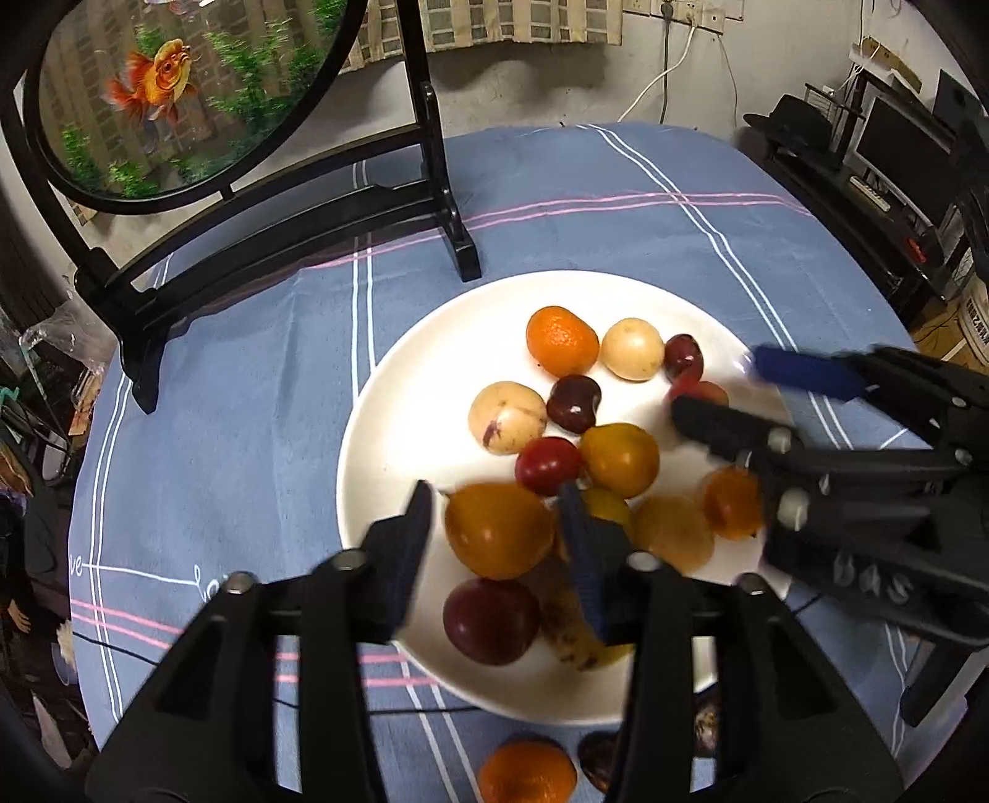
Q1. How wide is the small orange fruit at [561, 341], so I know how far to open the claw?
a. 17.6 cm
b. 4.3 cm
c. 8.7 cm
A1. b

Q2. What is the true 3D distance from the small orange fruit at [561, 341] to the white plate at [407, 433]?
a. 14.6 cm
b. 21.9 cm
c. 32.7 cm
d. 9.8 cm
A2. d

